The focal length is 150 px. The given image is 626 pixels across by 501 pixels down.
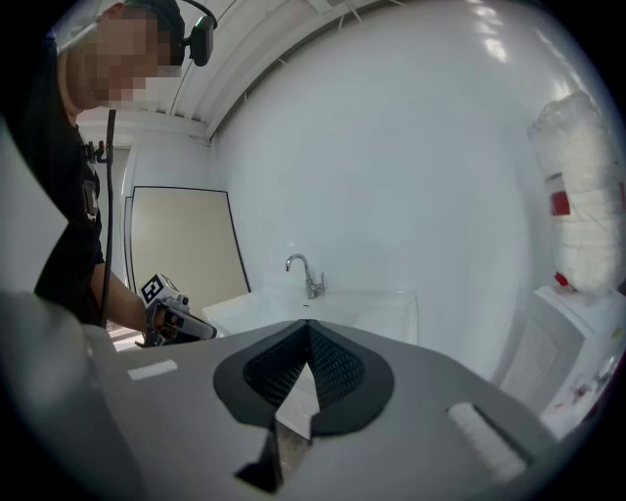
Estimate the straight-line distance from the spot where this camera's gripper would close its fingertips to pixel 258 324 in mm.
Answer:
602

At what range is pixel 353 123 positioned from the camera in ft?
2.024

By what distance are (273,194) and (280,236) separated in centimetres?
30.6

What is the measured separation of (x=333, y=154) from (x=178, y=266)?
52.61 inches

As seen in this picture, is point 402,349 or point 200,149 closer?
point 402,349

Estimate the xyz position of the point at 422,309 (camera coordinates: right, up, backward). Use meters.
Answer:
(0.501, -0.283, -0.535)

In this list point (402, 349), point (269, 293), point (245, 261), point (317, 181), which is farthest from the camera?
point (245, 261)

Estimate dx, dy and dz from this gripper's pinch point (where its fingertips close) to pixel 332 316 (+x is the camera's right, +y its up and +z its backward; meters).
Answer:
(0.106, -0.255, -0.500)

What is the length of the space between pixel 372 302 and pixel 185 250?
1370 millimetres

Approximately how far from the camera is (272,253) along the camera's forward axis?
1.070 metres

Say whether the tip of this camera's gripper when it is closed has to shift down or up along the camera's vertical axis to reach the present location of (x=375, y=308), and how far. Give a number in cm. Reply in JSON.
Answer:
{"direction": "down", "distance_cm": 21.6}

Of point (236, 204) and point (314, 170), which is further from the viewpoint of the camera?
point (236, 204)

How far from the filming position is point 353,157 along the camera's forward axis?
0.650 meters

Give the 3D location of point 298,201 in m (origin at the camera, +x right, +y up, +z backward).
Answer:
(-0.064, 0.275, -0.879)

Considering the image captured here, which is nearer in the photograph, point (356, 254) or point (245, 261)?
point (356, 254)

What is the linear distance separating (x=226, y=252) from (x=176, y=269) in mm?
457

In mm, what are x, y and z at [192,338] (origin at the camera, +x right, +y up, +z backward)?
(-219, -172, -208)

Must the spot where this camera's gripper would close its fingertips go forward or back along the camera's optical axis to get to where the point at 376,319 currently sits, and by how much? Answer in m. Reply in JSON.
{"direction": "forward", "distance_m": 0.398}

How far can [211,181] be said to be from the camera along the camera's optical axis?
159.9 centimetres

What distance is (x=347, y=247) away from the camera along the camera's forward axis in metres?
0.726

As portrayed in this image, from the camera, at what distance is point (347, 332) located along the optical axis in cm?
8.6

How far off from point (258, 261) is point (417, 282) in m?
1.088

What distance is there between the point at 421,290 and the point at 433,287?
5.6cm

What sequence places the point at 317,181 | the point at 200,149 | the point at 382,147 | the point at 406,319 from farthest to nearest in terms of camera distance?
the point at 200,149 > the point at 317,181 > the point at 382,147 > the point at 406,319

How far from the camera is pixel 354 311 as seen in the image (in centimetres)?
60.3

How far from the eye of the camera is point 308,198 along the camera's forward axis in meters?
0.834

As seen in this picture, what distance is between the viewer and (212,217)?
1259 millimetres
